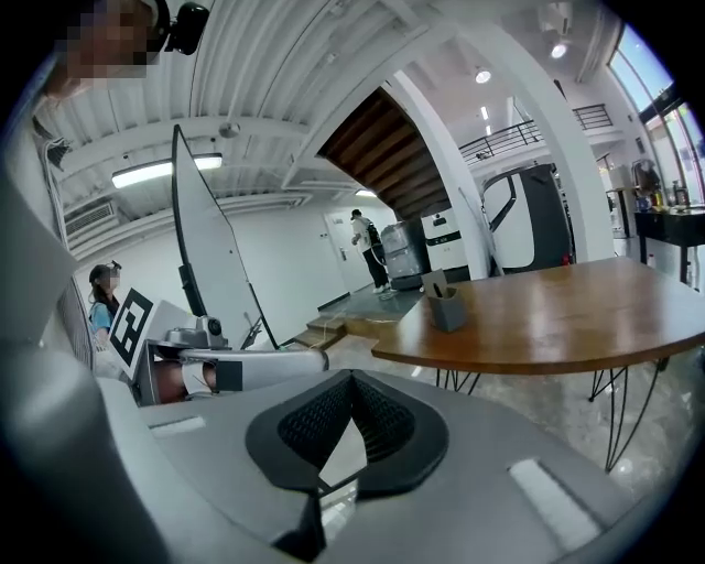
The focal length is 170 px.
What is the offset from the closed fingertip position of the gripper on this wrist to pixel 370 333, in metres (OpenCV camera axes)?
(0.232, 0.556, 1.956)

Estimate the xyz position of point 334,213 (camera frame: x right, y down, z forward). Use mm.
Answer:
(-447, -1738, 3819)

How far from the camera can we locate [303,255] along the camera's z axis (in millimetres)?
3243

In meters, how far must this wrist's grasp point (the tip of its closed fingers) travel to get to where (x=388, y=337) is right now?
0.434

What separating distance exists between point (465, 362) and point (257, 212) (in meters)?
3.530

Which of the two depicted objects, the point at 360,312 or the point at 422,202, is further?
the point at 422,202

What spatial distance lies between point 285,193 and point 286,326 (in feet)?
7.825

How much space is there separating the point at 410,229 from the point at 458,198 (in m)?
1.310

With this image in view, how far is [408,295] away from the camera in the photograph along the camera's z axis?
2.310m

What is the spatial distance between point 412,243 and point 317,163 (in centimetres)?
188.0

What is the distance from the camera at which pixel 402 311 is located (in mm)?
1873

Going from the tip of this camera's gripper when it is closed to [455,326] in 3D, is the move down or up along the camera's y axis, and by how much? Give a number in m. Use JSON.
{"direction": "down", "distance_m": 0.059}

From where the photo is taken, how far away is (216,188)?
6.465ft

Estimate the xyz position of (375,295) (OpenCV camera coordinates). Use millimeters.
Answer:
(396, 189, 2953)

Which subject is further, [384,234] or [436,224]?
[384,234]

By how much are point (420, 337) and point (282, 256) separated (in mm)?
3031

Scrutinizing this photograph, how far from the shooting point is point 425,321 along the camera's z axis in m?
0.524

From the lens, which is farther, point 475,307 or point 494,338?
point 475,307

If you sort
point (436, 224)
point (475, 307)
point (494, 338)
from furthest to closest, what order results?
point (436, 224)
point (475, 307)
point (494, 338)

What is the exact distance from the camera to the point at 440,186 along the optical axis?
7.716 feet

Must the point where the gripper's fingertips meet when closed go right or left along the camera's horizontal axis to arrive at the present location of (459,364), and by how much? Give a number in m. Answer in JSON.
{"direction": "right", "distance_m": 0.229}

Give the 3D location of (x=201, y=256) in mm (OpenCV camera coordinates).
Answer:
(-527, -101, 458)

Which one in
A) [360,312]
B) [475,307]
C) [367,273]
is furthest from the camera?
[367,273]

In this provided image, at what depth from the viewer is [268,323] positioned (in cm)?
265.8

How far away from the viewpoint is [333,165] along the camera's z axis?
236.2cm

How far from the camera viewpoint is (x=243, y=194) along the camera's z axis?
2.474m

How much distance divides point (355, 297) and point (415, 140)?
2835 mm
